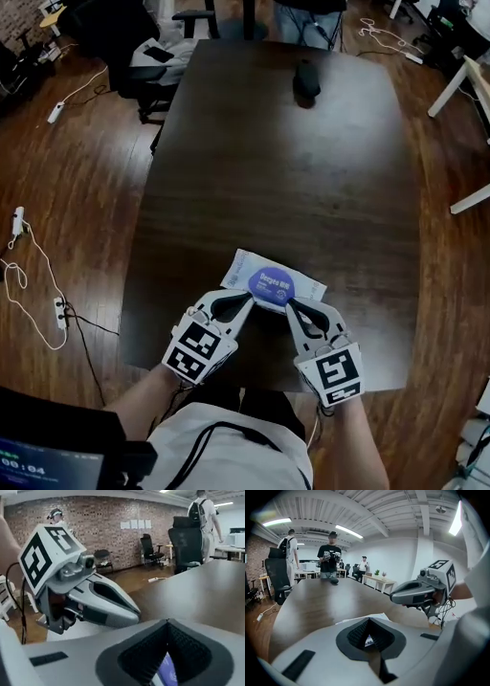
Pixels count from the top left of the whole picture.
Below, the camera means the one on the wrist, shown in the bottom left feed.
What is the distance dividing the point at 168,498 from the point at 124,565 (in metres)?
3.25

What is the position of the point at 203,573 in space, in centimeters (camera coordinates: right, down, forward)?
(46.8, -7.0, 54.7)

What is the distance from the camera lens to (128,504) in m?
3.21

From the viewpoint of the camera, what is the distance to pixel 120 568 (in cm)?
385.5

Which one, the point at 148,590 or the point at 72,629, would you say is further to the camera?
the point at 148,590

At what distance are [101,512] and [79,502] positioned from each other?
2.338ft

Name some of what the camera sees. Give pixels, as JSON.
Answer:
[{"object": "blue lid", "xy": [167, 669]}]

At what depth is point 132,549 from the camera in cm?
379.0

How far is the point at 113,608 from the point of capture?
0.17 meters

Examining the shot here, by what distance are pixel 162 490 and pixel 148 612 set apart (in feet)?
11.90

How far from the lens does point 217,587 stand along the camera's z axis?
384mm

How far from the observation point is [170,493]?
3098mm

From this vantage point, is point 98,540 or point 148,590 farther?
point 98,540

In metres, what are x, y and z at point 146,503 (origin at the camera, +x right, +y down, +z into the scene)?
(0.675, -3.055, 3.355)

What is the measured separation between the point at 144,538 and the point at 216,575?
3369 millimetres

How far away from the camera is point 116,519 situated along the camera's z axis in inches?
128.52

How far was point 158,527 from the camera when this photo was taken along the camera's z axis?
3828 mm

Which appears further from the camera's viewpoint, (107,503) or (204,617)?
(107,503)
